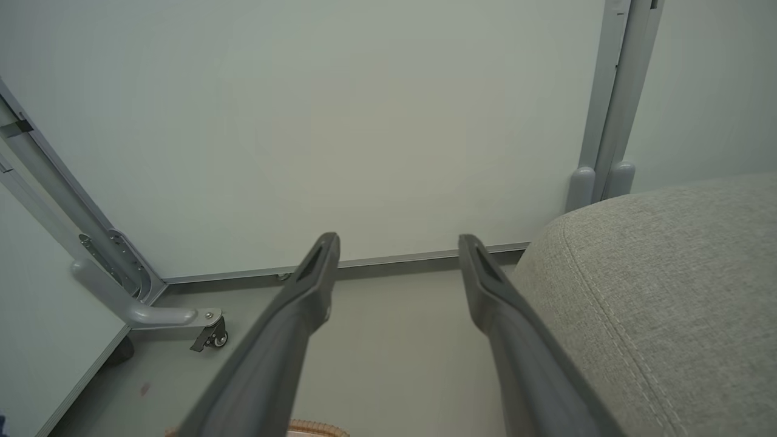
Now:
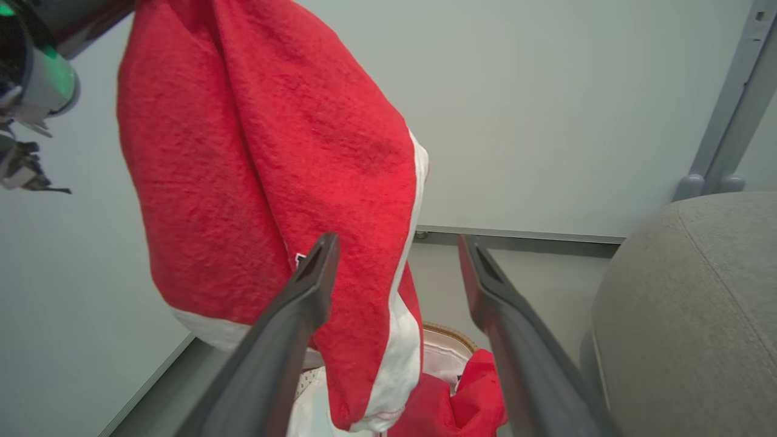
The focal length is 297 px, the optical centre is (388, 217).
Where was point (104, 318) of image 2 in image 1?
out of view
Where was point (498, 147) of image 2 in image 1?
[375, 164]
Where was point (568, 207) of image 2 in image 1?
[466, 219]
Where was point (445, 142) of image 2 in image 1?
[314, 165]
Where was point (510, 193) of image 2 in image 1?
[402, 214]
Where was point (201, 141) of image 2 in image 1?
out of view
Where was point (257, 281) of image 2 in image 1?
out of view
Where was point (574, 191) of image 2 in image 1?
[468, 201]
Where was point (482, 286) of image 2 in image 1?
on the gripper
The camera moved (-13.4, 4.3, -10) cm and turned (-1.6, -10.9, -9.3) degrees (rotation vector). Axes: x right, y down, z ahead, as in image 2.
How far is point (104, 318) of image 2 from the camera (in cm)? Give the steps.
Match in image 1: out of view, so can't triangulate
Depth ≈ 45.1 cm
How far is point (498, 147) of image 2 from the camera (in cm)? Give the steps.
Match in image 1: (375, 164)
Lens distortion: small
Corrected for the turn = (375, 164) rotated by (1.6, 10.9, 9.3) degrees = (441, 158)
Shift in x = 441 - 498 = -57 px
Pixels from centre = 441 - 388 = 53 px
Depth = (focal length × move right - pixels from centre × move ahead) / shift = (297 × (-13.4) - 53 × (-10)) / (-57) = (-3979.8 - (-530)) / (-57) = -3449.8 / (-57) = 60.5 cm
